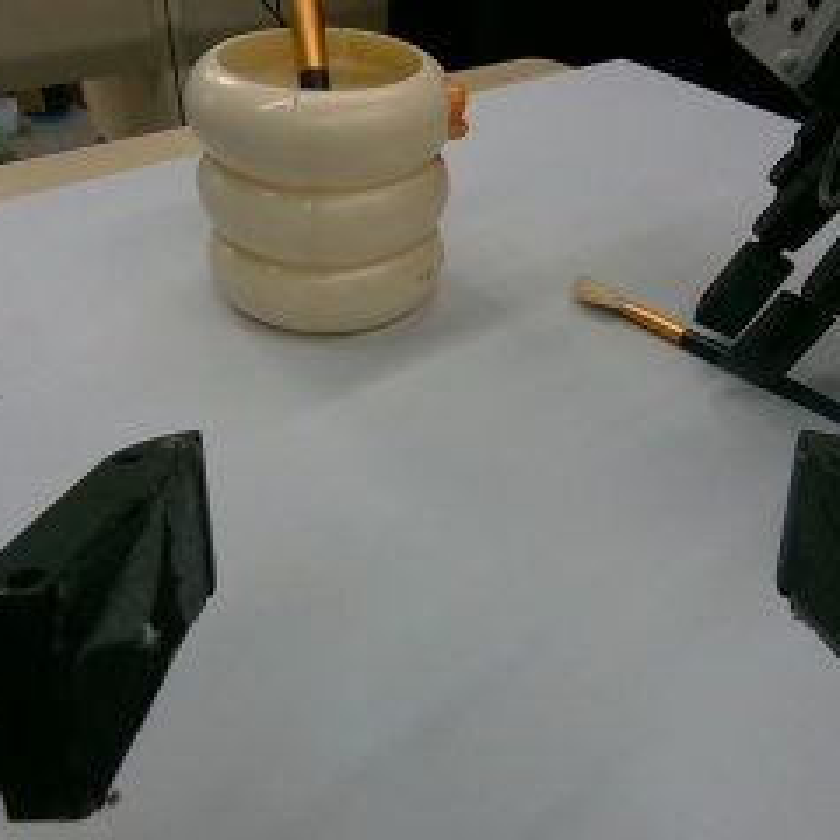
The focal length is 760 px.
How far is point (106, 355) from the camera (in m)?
0.303
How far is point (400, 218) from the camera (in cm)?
29.4
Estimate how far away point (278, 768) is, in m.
0.185
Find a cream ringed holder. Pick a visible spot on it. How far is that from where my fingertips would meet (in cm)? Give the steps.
Where the fingertips would meet: at (502, 470), depth ≈ 11.4 cm
Cream ringed holder: at (320, 187), depth ≈ 27.4 cm
Forward = object depth - fingertip depth = 27.4 - 11.4 = 16.0 cm
Right of the fingertips ≈ -5.2 cm
Down from the fingertips ≈ -9.2 cm
Distance = √(forward² + right² + down²) = √(16.0² + (-5.2)² + (-9.2)²) = 19.2 cm
